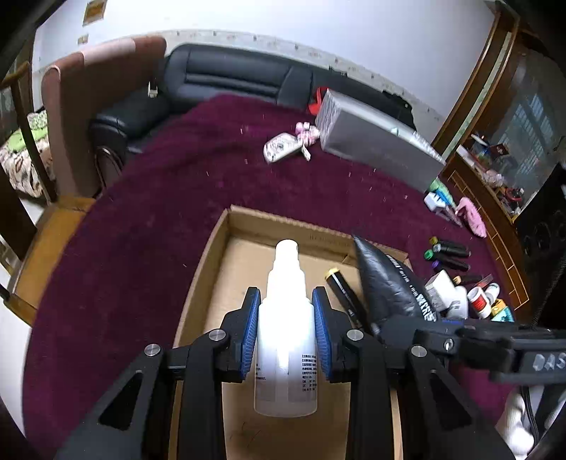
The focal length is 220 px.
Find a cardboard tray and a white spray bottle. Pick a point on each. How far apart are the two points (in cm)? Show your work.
Cardboard tray: pixel (215, 247), depth ≈ 16.2 cm
White spray bottle: pixel (286, 318), depth ≈ 8.3 cm
Difference in the image plane ≈ 5.9 cm
Depth difference = 16.2 − 8.3 = 7.9 cm
Distance = √(difference in the image plane² + depth difference²) = √(5.9² + 7.9²) = 9.9 cm
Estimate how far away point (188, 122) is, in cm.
30.2
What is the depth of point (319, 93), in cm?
103.4
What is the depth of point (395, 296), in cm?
12.4
